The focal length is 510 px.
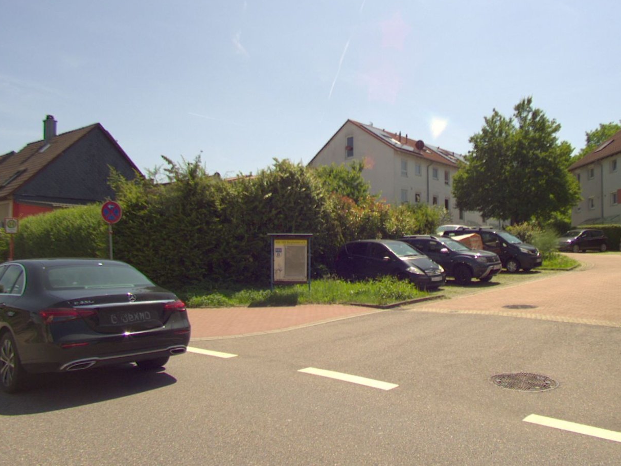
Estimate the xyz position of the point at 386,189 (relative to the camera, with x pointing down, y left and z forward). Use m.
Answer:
(-3.81, -6.87, 45.74)

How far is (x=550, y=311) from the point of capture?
1021 cm

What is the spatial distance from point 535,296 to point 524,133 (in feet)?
97.5

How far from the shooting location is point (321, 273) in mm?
17309

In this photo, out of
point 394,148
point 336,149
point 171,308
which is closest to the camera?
point 171,308

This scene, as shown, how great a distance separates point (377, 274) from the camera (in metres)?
16.1

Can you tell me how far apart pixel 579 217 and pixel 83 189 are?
42.1m

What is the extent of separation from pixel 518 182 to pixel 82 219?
107ft

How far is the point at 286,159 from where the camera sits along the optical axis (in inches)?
664

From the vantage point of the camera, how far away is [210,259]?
1514 cm

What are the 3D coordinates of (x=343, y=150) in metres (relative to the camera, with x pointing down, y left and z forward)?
(-7.76, -3.22, 49.60)

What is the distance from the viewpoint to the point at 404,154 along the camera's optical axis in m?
45.3

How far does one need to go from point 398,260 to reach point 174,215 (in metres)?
6.75

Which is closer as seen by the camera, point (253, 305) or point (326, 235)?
point (253, 305)

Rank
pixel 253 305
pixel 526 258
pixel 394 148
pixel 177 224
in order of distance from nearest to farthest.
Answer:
pixel 253 305
pixel 177 224
pixel 526 258
pixel 394 148

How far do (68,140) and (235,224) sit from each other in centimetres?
2304

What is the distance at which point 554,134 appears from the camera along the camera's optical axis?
4092cm

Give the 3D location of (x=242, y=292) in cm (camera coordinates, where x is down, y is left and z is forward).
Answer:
(157, 183, 1399)

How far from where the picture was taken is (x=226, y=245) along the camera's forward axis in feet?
50.6

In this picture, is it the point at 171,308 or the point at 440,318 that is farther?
the point at 440,318

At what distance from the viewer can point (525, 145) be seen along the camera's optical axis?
125 feet

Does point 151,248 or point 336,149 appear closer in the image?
point 151,248

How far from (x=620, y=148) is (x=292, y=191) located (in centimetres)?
3582
